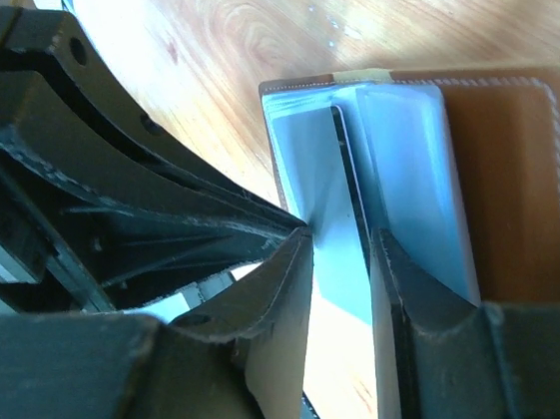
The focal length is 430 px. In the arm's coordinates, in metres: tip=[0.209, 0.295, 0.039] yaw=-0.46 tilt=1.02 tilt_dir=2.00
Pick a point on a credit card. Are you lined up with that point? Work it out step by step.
Credit card: at (349, 182)
Spot straight below the gripper: (353, 227)
Gap right in the image ≈ -0.001 m
Gap up in the image ≈ 0.017 m
Image right, in the arm's axes = (cos(yaw), sin(yaw)) = (cos(-0.46), sin(-0.46)) = (0.896, -0.444)
Image up, in the arm's axes = (-sin(yaw), cos(yaw)) = (0.444, 0.896)
Move = gap right × image right + gap up × image up = -0.001 × (0.896, -0.444) + 0.017 × (0.444, 0.896) = (0.007, 0.016) m
Target = tip + move = (0.209, 0.295) + (0.007, 0.016) = (0.216, 0.311) m
Distance to move = √(0.007² + 0.016²) = 0.017 m
Lined up (within 0.02 m)? 0.017 < 0.02, so yes
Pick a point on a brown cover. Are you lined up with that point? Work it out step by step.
Brown cover: at (510, 190)
Spot straight below the gripper: (353, 227)
Gap right in the image ≈ 0.052 m
Gap up in the image ≈ 0.025 m
Image right, in the arm's axes = (cos(yaw), sin(yaw)) = (cos(-0.46), sin(-0.46)) = (0.896, -0.444)
Image up, in the arm's axes = (-sin(yaw), cos(yaw)) = (0.444, 0.896)
Move = gap right × image right + gap up × image up = 0.052 × (0.896, -0.444) + 0.025 × (0.444, 0.896) = (0.058, -0.001) m
Target = tip + move = (0.209, 0.295) + (0.058, -0.001) = (0.267, 0.294) m
Distance to move = √(0.058² + (-0.001)²) = 0.058 m
Lined up (within 0.02 m)? 0.058 ≥ 0.02, so no
